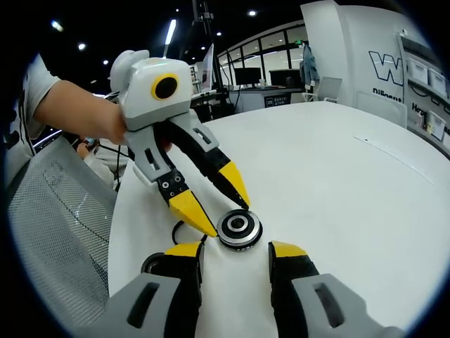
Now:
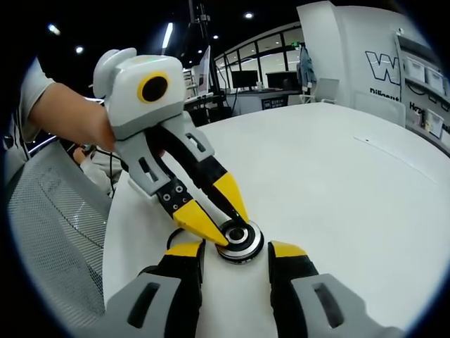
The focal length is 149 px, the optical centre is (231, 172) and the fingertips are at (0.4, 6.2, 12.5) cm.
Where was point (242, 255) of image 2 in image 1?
[242, 243]
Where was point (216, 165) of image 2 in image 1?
[221, 155]
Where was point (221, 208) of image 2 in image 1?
[224, 193]
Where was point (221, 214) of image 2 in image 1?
[224, 200]
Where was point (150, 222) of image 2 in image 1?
[153, 212]
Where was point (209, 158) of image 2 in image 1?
[214, 149]
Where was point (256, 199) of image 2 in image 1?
[257, 193]
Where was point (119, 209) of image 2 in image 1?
[124, 200]
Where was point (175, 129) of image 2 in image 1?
[183, 124]
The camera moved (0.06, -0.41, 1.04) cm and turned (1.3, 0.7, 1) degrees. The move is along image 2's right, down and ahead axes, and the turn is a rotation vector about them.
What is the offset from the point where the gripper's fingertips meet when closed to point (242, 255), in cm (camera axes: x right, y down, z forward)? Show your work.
In image 1: (242, 243)
Lens distortion: too large to triangulate
Depth by eye ≈ 10.7 cm
Right of the camera ≈ 0.9 cm
Down from the camera ≈ 6.7 cm
From the fingertips = (right, down, depth) - fingertips = (0.9, 6.7, 10.7) - (0.4, 6.2, 12.5) = (0.5, 0.5, -1.8) cm
Would the fingertips close on that exact spot? yes
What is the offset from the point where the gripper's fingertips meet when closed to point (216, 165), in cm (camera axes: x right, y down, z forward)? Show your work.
In image 1: (221, 155)
Lens distortion: small
Without the rotation = (221, 155) rotated by (-1.3, -0.7, -1) degrees = (219, 159)
Parallax in y = 159 - 165 = -6 px, too small to triangulate
Depth by eye ≈ 13.5 cm
Right of the camera = (x - centre x) * depth / focal length = (216 - 231) * 13.5 / 149 = -1.4 cm
Down from the camera = (y - centre y) * depth / focal length = (165 - 172) * 13.5 / 149 = -0.6 cm
From the fingertips = (right, down, depth) - fingertips = (-1.4, -0.6, 13.5) - (0.4, 6.2, 12.5) = (-1.8, -6.8, 1.0) cm
Would the fingertips close on that exact spot? no
